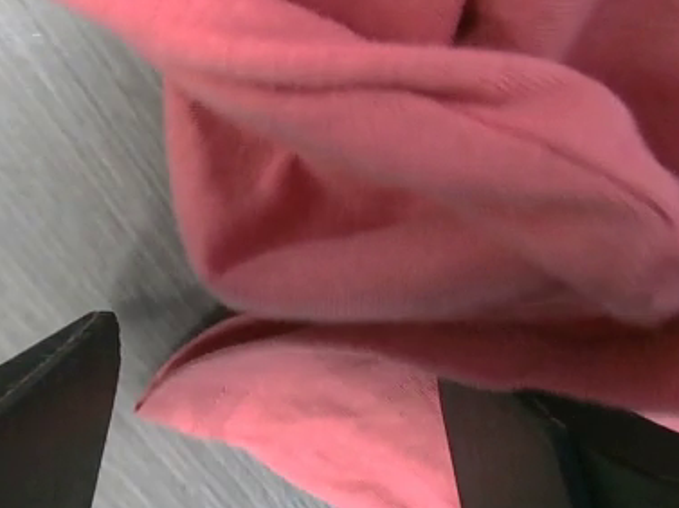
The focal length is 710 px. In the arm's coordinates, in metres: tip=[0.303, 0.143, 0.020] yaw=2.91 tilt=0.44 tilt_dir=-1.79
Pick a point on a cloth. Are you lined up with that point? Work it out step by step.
Cloth: pixel (510, 72)
Spot straight below the gripper: (274, 329)
Offset right in the picture ≈ 0.028 m
Offset up in the picture ≈ 0.064 m
Picture right, in the arm's axes = (cos(yaw), sin(yaw)) = (cos(2.91), sin(2.91)) = (-0.973, 0.230)
Picture up, in the arm's axes = (-sin(yaw), cos(yaw)) = (-0.230, -0.973)
Move = offset right * picture right + offset up * picture up = 0.028 * (-0.973, 0.230) + 0.064 * (-0.230, -0.973) = (-0.042, -0.056) m
New position = tip + move = (0.303, 0.143) + (-0.042, -0.056) = (0.261, 0.087) m
Distance to move = sqrt((-0.042)^2 + (-0.056)^2) = 0.070 m
Lined up (within 0.02 m)? 0.070 >= 0.02, so no
